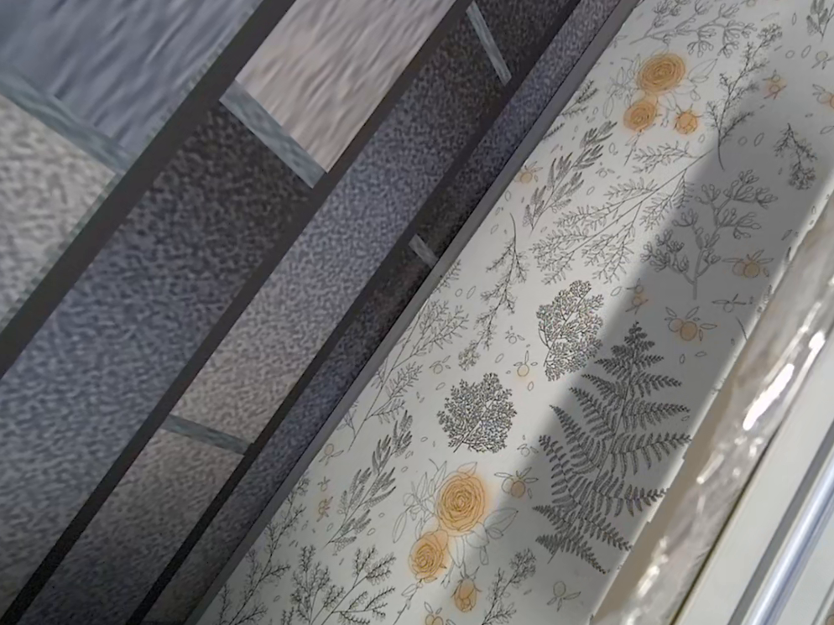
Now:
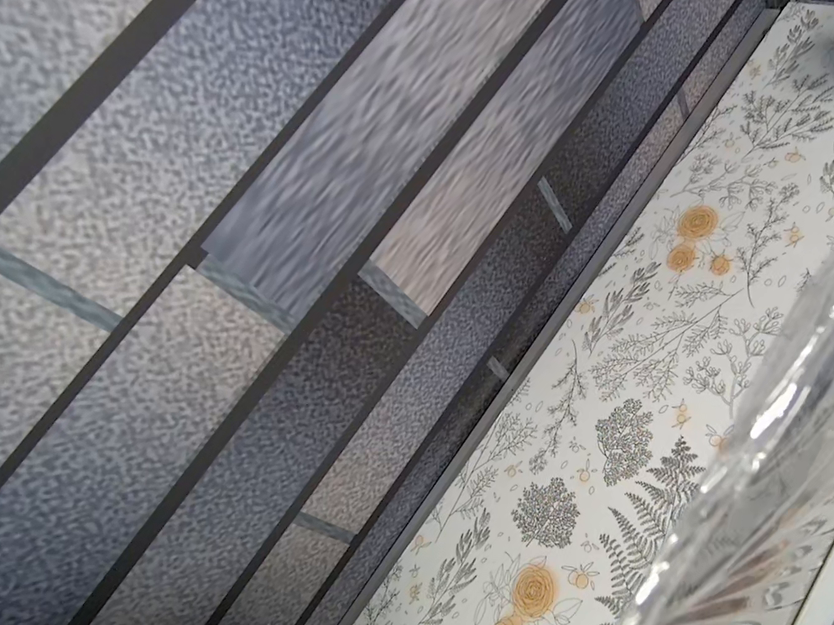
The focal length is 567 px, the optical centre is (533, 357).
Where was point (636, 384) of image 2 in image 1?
[585, 264]
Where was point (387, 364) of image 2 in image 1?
[274, 231]
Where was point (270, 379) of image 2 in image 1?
[100, 236]
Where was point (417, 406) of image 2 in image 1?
[321, 289]
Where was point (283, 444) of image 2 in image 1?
[132, 326]
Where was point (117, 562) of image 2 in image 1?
out of view
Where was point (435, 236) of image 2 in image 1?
[330, 61]
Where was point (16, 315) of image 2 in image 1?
out of view
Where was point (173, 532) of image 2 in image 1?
out of view
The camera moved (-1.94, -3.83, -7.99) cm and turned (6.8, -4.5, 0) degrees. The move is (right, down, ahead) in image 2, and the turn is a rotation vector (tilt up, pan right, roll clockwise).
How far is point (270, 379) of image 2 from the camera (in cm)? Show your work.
In image 1: (100, 236)
Lens distortion: small
Without the rotation = (100, 236) rotated by (-6.8, 4.5, 0) degrees = (173, 309)
Parallax in x = 173 - 270 = -97 px
Pixels from centre = 173 - 533 = -360 px
Depth = (focal length × move right - pixels from centre × move ahead) / parallax = (567 × (-1.94) - (-360) × (-7.99)) / (-97) = (-1099.98 - 2876.4) / (-97) = -3976.38 / (-97) = 41.0 cm
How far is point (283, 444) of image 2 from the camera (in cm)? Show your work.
In image 1: (132, 326)
Lens distortion: small
Without the rotation = (132, 326) rotated by (-6.8, 4.5, 0) degrees = (195, 393)
Parallax in x = 195 - 283 = -88 px
Pixels from centre = 195 - 533 = -338 px
Depth = (focal length × move right - pixels from centre × move ahead) / parallax = (567 × (-1.94) - (-338) × (-7.99)) / (-88) = (-1099.98 - 2700.62) / (-88) = -3800.6 / (-88) = 43.2 cm
